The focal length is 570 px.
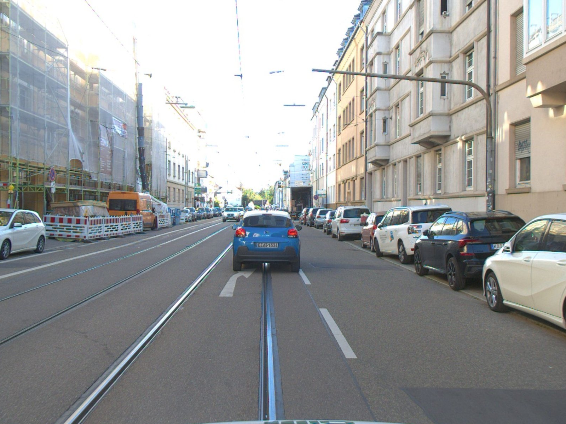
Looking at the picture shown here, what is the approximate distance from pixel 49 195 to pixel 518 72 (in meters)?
26.3

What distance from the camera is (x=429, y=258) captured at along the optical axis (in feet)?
44.7

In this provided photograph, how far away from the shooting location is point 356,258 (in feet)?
62.8

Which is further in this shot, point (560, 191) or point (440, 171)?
point (440, 171)

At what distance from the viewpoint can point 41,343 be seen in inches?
256

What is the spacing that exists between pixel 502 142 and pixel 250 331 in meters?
14.1

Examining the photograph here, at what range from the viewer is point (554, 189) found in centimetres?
1546

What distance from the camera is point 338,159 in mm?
60509

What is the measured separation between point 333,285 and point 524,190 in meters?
8.24

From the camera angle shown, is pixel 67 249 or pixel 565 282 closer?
pixel 565 282

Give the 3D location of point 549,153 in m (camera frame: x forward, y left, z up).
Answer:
(15.75, -7.33, 1.54)

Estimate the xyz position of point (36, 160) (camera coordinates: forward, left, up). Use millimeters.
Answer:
(25690, 11141, 2228)

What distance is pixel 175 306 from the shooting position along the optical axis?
914 centimetres

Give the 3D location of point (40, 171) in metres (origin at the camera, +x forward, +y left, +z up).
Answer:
(30.11, 12.81, 2.02)

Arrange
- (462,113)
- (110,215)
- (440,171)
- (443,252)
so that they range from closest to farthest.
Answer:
(443,252) → (462,113) → (440,171) → (110,215)

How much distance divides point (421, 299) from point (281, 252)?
4.05 meters

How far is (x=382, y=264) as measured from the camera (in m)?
17.1

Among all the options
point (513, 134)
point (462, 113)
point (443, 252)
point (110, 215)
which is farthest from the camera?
point (110, 215)

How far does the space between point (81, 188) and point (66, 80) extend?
6.03 m

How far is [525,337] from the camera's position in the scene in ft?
24.2

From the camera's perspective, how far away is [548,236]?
25.3 ft

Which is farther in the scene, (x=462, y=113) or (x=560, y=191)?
(x=462, y=113)

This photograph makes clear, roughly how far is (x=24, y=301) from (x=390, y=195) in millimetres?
28419
